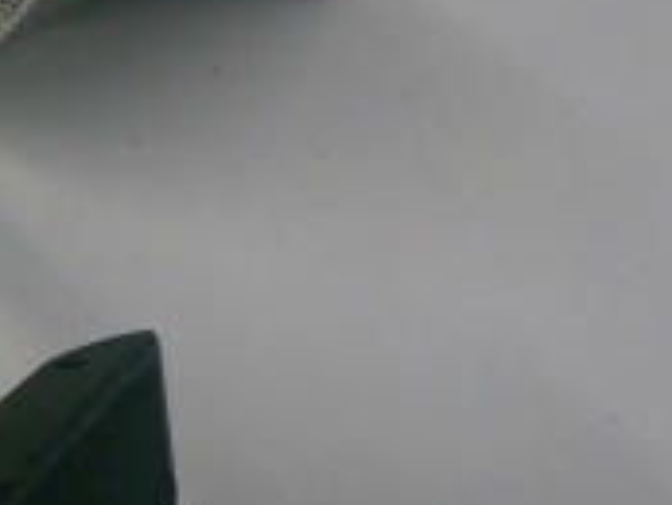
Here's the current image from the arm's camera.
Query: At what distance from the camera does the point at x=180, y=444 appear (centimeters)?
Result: From the lens, the point at x=180, y=444 is about 15.6 cm away.
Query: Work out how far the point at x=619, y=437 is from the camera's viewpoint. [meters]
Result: The point at x=619, y=437 has a depth from the camera of 0.170 m.
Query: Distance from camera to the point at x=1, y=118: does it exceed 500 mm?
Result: no
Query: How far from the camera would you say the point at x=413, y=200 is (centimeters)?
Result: In this image, the depth of the point at x=413, y=200 is roughly 20.3 cm.
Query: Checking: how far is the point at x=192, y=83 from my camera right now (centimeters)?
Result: Looking through the camera, the point at x=192, y=83 is about 21.6 cm away.
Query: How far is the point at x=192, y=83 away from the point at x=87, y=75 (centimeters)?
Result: The distance of the point at x=192, y=83 from the point at x=87, y=75 is about 2.4 cm.
